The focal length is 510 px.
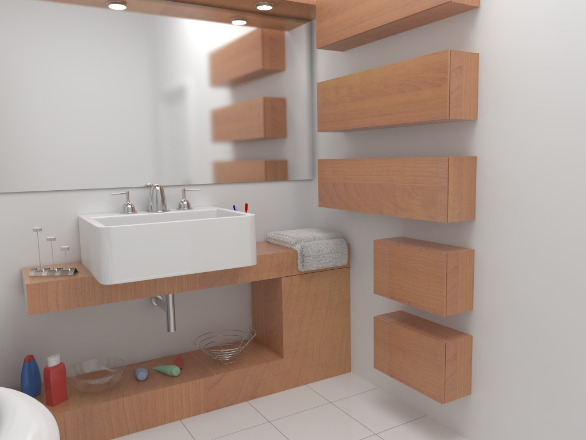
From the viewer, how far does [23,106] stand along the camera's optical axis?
2173 mm

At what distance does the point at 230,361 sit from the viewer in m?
2.52

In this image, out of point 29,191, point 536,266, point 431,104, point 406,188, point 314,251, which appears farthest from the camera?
point 314,251

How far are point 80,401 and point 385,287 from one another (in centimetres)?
138

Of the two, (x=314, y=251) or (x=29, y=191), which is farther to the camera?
(x=314, y=251)

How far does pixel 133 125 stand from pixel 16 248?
75cm

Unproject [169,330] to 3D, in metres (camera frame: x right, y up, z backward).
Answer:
(-0.57, -0.51, -2.34)

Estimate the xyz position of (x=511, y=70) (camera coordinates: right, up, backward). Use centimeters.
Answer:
(77, 53, -179)

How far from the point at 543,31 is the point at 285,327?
1681 mm

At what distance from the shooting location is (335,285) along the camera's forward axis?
2664mm

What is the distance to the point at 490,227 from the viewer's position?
6.28 feet

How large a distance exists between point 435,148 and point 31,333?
1950 millimetres

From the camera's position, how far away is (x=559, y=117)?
1.65 meters

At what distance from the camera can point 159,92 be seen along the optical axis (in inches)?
96.8

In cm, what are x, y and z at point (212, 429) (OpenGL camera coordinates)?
(-35, -91, -220)

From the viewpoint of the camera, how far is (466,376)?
2.03 meters

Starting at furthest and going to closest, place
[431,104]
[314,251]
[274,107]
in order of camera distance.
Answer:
[274,107]
[314,251]
[431,104]

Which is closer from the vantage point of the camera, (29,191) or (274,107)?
(29,191)

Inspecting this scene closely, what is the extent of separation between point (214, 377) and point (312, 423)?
19.5 inches

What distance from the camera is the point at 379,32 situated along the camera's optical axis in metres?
2.24

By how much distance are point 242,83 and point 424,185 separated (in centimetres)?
120

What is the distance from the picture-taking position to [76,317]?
237 centimetres

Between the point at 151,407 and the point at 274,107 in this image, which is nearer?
the point at 151,407
